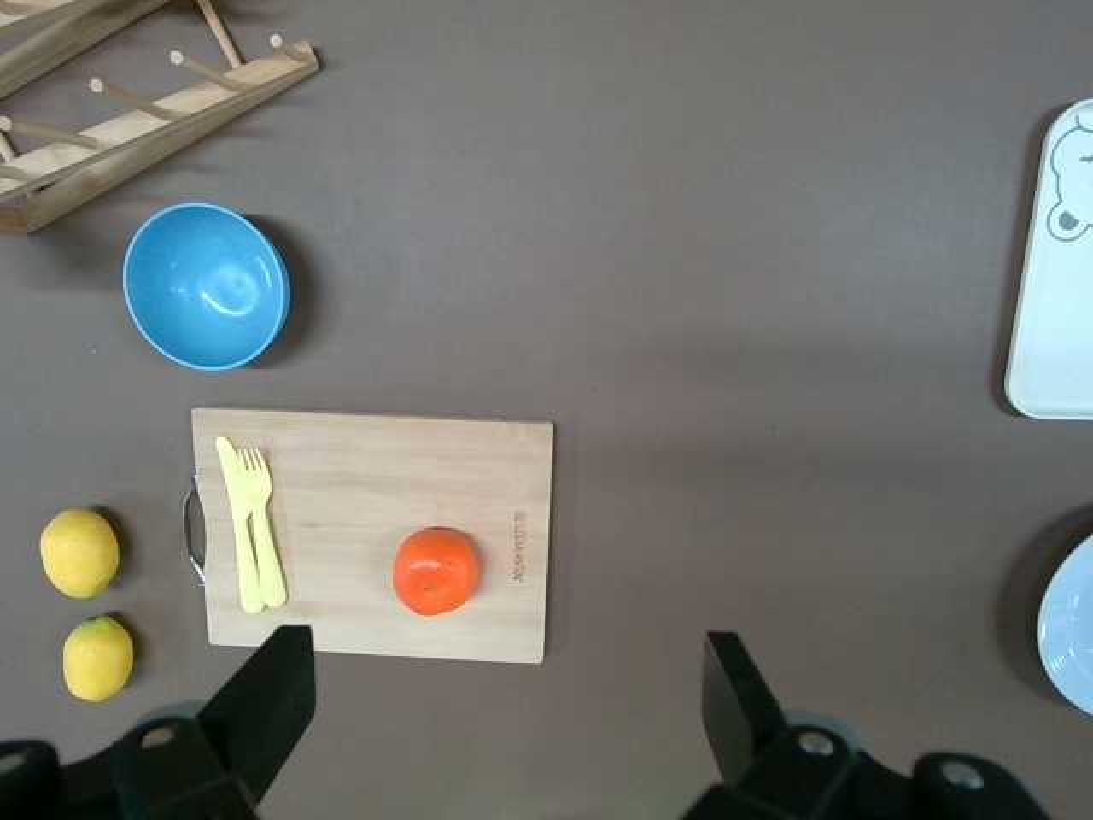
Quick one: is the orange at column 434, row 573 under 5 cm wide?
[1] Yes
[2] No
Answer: [2] No
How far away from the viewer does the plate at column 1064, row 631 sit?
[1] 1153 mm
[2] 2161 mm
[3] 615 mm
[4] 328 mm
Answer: [3] 615 mm
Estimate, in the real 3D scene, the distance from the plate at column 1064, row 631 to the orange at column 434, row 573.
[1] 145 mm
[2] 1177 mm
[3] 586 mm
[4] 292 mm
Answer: [3] 586 mm
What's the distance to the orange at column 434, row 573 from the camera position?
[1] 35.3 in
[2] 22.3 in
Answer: [2] 22.3 in
